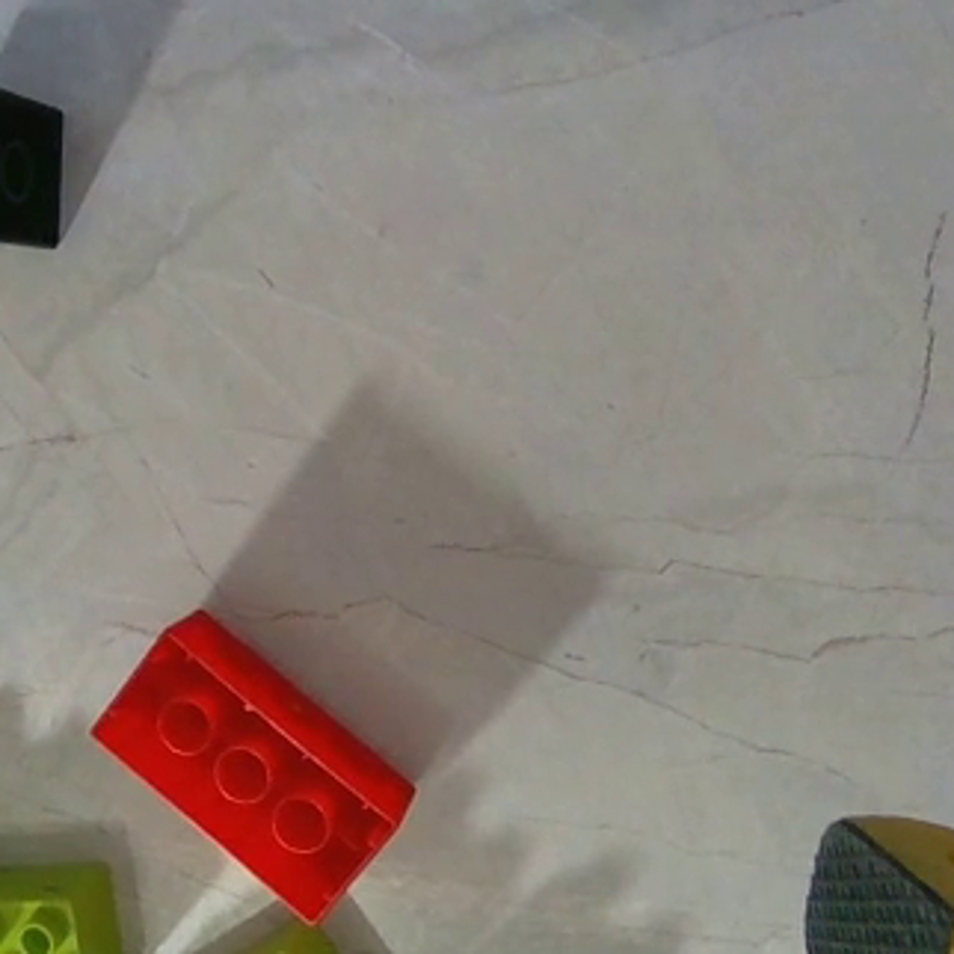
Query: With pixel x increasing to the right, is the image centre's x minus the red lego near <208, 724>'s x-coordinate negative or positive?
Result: positive
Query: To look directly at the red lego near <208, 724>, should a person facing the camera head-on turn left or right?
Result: right
